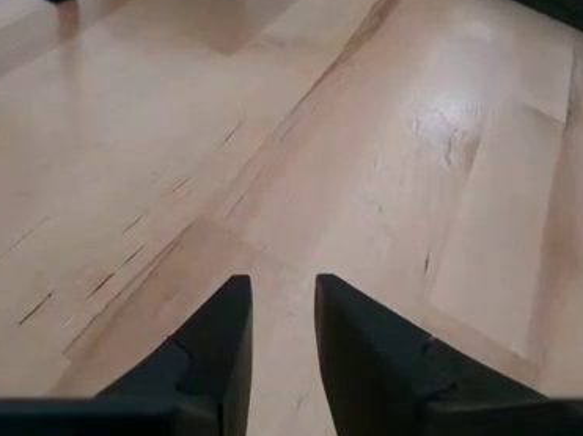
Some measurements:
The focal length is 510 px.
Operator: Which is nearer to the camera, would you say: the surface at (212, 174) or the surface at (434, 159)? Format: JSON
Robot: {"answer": "surface at (212, 174)"}
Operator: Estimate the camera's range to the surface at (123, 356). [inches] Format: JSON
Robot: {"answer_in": 6.0}
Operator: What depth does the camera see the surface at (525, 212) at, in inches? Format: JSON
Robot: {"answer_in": 10.4}
